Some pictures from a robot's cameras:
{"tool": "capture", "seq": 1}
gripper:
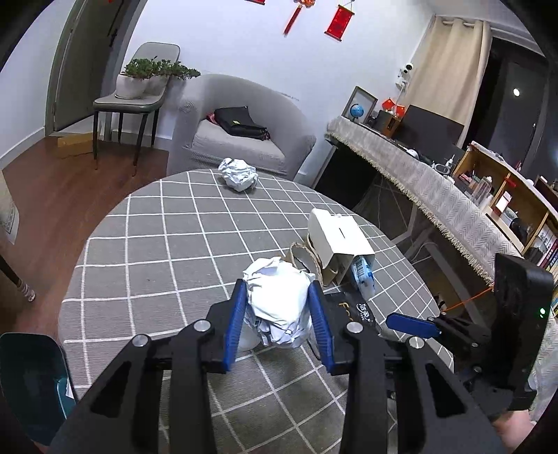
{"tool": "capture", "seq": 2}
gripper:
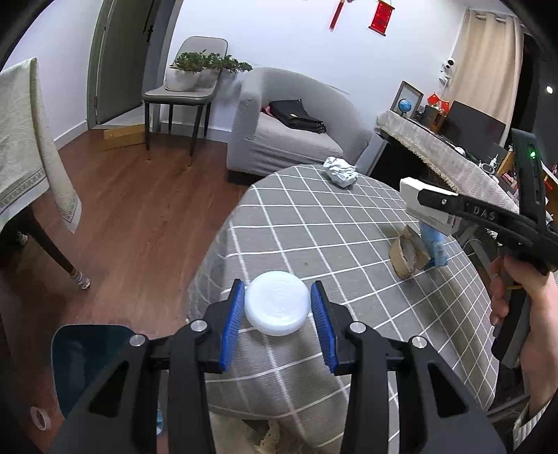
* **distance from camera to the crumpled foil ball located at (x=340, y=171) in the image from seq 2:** 31.8 cm
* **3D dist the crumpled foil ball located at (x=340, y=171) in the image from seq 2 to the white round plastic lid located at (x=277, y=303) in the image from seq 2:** 26.2 cm
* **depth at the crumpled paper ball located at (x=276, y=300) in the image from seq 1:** 11.0 cm
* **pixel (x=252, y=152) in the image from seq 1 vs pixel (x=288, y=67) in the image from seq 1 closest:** pixel (x=252, y=152) in the image from seq 1
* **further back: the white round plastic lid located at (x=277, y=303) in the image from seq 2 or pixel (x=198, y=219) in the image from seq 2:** pixel (x=198, y=219) in the image from seq 2
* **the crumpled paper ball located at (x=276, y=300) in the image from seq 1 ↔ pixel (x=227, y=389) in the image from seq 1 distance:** 7.5 cm
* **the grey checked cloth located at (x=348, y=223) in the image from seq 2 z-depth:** 26.6 cm
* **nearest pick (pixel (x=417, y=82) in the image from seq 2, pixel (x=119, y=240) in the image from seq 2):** pixel (x=119, y=240) in the image from seq 2
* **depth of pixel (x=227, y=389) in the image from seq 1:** 11.1 cm
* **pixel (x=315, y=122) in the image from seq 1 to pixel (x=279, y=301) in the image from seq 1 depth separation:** 141.6 cm
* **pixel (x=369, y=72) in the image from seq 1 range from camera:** 126.1 cm
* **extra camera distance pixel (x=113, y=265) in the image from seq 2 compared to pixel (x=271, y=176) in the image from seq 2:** 33.3 cm
